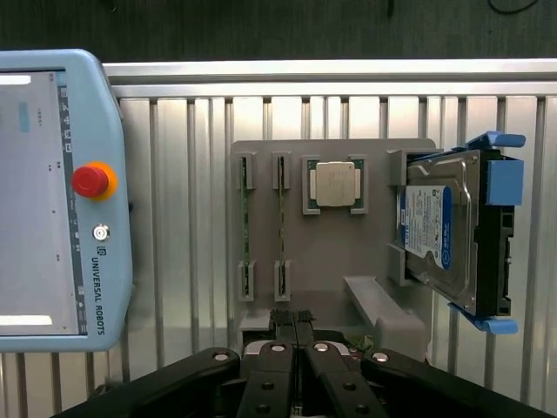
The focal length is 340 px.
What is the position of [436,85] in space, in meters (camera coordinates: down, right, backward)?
(-0.130, 0.162, -0.348)

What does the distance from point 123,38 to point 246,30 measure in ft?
1.442

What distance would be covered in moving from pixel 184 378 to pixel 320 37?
129.1 centimetres

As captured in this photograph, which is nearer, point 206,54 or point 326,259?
point 326,259

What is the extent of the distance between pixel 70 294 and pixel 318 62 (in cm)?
34.6

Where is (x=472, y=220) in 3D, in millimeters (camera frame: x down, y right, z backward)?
(5, 118, -206)

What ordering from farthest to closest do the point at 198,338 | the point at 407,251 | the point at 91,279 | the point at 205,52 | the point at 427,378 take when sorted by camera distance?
the point at 205,52 → the point at 198,338 → the point at 91,279 → the point at 407,251 → the point at 427,378

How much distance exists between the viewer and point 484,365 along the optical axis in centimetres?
36.6

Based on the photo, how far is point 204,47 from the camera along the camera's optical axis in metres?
1.197

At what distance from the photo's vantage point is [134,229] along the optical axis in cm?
36.3

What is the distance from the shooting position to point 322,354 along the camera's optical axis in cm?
10.6

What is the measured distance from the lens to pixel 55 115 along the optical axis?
1.055 ft

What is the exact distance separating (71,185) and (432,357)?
412mm

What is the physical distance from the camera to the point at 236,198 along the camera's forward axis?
14.03 inches

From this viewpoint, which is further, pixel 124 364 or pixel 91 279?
pixel 124 364

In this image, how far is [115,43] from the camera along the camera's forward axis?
47.34 inches

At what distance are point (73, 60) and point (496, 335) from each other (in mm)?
506

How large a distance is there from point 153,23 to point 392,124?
116.3 cm

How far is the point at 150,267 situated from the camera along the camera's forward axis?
0.366m

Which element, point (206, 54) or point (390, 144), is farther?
point (206, 54)

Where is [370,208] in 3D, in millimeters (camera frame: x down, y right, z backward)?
(-5, 95, -351)

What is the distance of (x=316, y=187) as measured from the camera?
0.338 m

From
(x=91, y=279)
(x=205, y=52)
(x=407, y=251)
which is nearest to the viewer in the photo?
(x=407, y=251)
